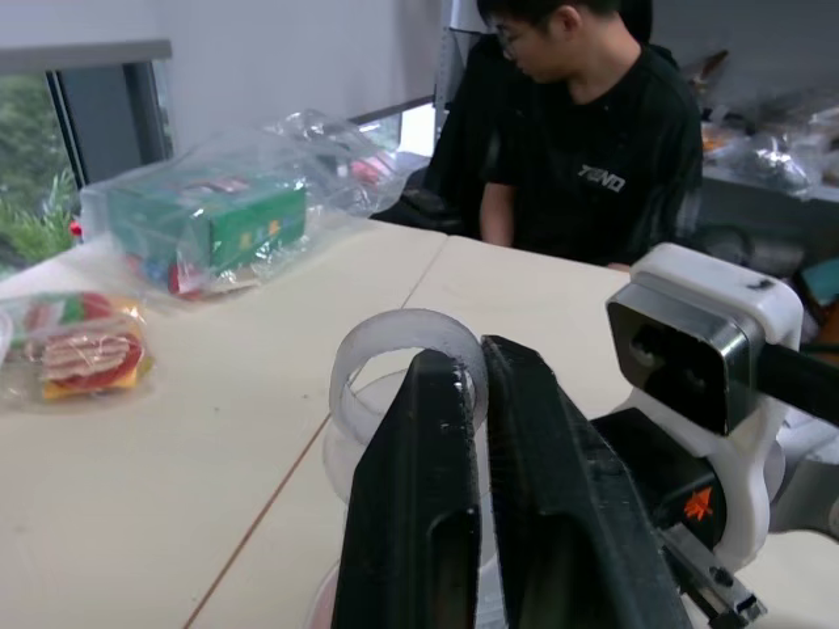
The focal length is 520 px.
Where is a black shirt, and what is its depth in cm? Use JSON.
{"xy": [604, 171], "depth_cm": 87.8}
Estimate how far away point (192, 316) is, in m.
0.486
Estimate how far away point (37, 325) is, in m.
0.394
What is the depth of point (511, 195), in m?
0.963
